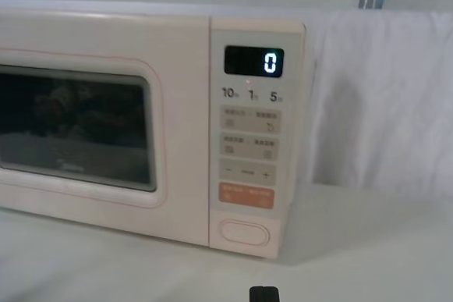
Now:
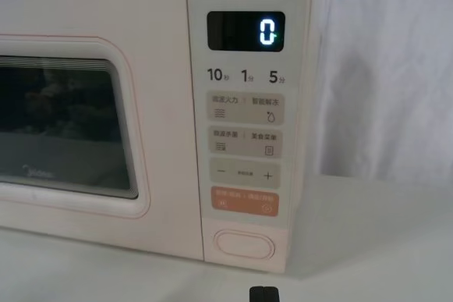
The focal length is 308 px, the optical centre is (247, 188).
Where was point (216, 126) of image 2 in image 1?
[226, 133]
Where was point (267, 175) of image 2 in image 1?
[265, 175]
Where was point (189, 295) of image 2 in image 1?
[195, 274]
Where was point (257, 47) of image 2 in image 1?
[262, 74]
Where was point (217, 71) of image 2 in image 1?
[230, 90]
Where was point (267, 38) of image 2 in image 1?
[269, 67]
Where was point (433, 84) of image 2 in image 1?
[413, 106]
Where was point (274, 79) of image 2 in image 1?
[274, 98]
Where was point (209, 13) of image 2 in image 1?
[226, 47]
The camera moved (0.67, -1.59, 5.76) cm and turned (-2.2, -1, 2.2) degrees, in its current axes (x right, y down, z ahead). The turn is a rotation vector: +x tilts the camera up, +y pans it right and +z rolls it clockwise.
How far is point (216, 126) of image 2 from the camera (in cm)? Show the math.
Same point in image 1: (226, 133)
Lens distortion: small
Without the rotation = (226, 133) rotated by (2.2, 1, -2.2) degrees = (229, 122)
Disparity in x = 229 - 216 = 13 px
Pixels from centre = 229 - 247 = -18 px
Depth = (focal length * move right - pixels from centre * move ahead) / disparity = (308 * 0.67 - (-18) * 5.76) / 13 = (206.36 - (-103.68)) / 13 = 310.04 / 13 = 23.8 cm
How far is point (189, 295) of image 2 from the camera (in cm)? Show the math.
Same point in image 1: (195, 274)
Lens distortion: small
Without the rotation = (195, 274) rotated by (2.2, 1, -2.2) degrees = (204, 263)
Disparity in y = 263 - 295 = -32 px
Pixels from centre = 263 - 188 = 75 px
Depth = (focal length * move down - pixels from centre * move ahead) / disparity = (308 * (-1.59) - 75 * 5.76) / (-32) = (-489.72 - 432) / (-32) = -921.72 / (-32) = 28.8 cm
